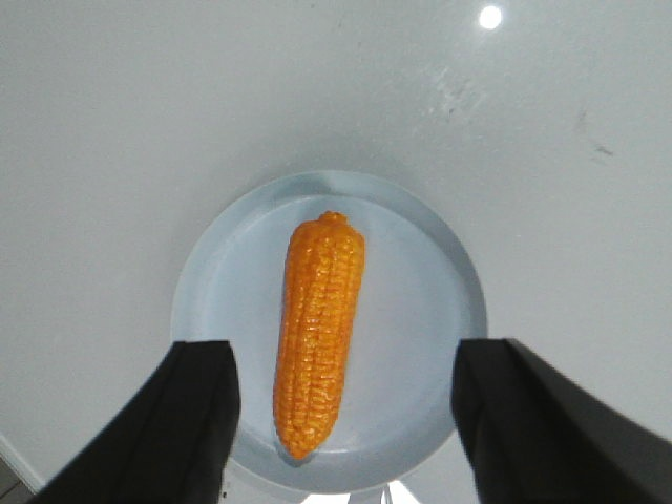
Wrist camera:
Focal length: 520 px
Find the depth of pixel (55, 281).
It's 0.336m away.
Depth estimate for pixel (378, 277), please.
It's 0.315m away.
Can you tell how far pixel (71, 250) is from the camera?
The depth is 0.336m.
Looking at this photo, what's the depth of pixel (567, 300)?
Looks like 0.305m.
What depth does the camera see pixel (142, 134) at?
That's 0.336m.
How far is pixel (277, 329) from where the picture was taken?
0.316m.
What is the distance between the camera and pixel (518, 222)?
Pixel (518, 222) sits about 0.310m away.
